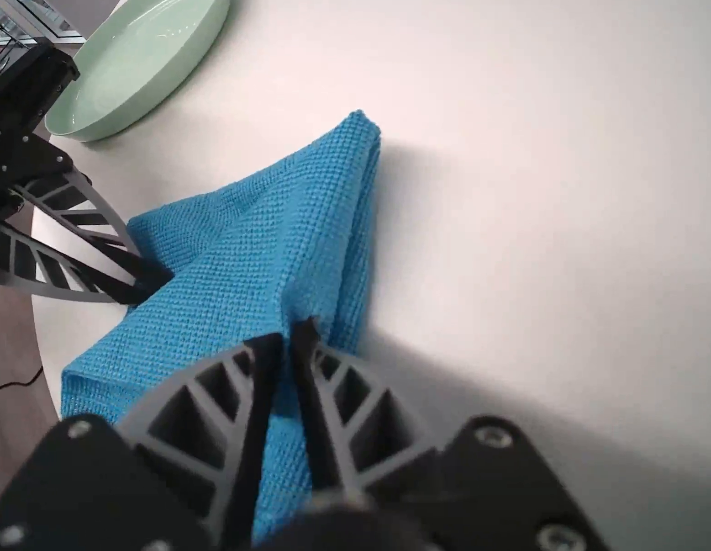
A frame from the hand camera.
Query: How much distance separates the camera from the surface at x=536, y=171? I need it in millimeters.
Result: Looks like 144 mm.
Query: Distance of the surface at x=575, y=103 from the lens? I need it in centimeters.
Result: The camera is 14.7 cm from the surface at x=575, y=103.
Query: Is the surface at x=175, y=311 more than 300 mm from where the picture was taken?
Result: No
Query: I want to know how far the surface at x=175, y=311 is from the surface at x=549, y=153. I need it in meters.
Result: Somewhere around 0.143 m.
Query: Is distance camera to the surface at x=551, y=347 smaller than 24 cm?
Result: Yes
